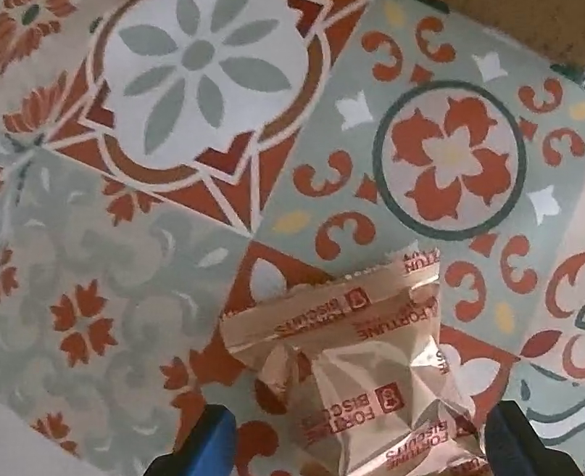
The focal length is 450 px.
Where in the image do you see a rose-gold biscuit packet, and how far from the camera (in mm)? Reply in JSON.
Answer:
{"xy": [373, 416], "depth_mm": 99}

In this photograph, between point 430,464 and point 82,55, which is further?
point 82,55

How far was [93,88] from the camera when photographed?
149mm

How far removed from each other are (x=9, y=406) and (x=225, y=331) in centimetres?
10.5

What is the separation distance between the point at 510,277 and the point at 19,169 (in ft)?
0.598

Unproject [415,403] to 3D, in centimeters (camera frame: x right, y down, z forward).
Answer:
(2.9, 4.0, 10.1)

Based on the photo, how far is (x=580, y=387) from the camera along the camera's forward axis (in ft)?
0.410

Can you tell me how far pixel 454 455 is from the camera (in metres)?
0.099

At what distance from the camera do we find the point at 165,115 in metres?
0.145

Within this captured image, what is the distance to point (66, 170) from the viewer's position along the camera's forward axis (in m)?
0.147

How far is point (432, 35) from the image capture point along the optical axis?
0.138 metres

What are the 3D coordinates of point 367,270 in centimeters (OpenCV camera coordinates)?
(2.1, 0.9, 12.6)

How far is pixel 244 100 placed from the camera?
0.467 feet

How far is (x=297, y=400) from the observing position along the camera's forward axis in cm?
10.6

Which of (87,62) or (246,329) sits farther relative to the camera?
(87,62)

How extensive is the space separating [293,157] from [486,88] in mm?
69

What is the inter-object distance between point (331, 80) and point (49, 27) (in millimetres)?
123
